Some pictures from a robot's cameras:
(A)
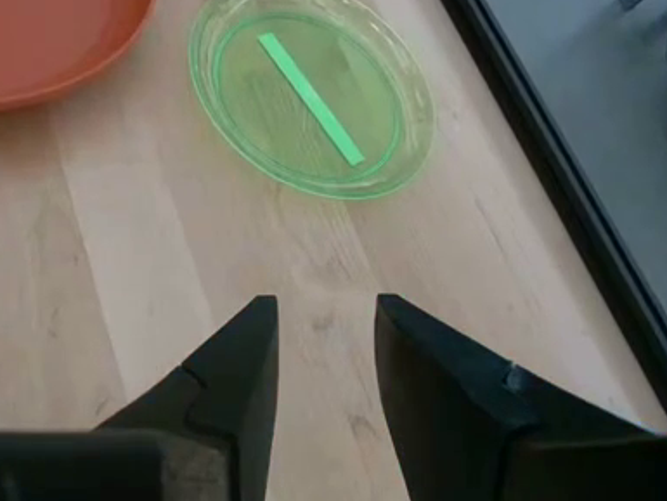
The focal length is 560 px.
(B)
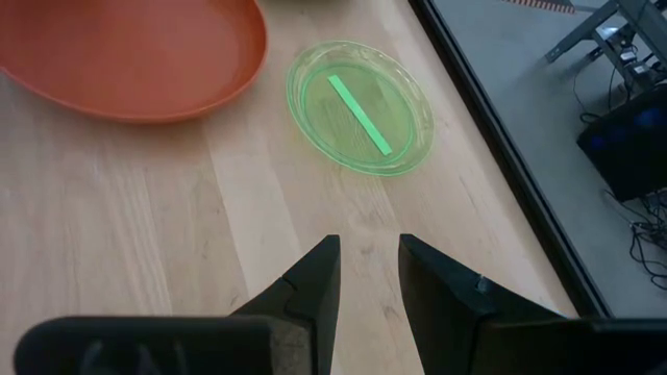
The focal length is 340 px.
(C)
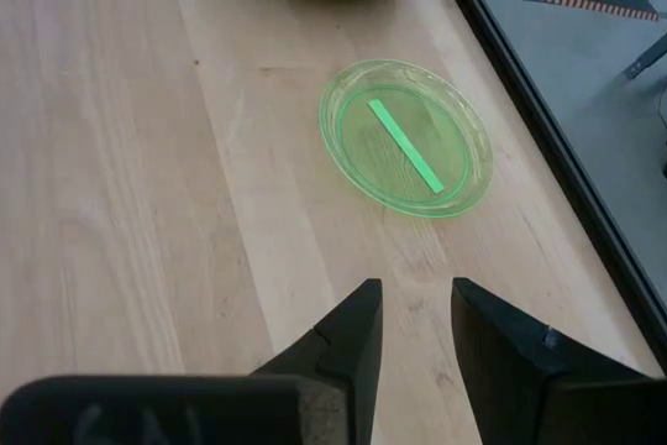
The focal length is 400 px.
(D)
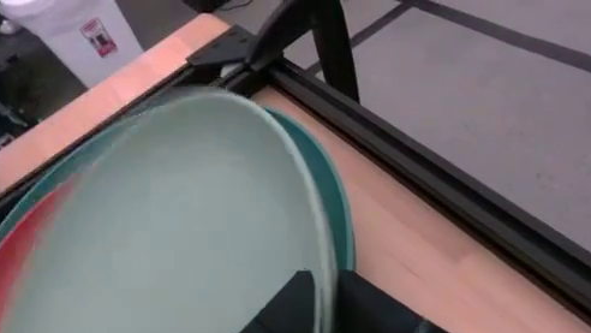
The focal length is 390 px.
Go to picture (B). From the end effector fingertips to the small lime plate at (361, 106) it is 254 mm.
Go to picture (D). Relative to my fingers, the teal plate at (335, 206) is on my right.
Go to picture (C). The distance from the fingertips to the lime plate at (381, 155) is 229 mm.
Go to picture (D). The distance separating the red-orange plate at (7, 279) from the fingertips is 238 mm.
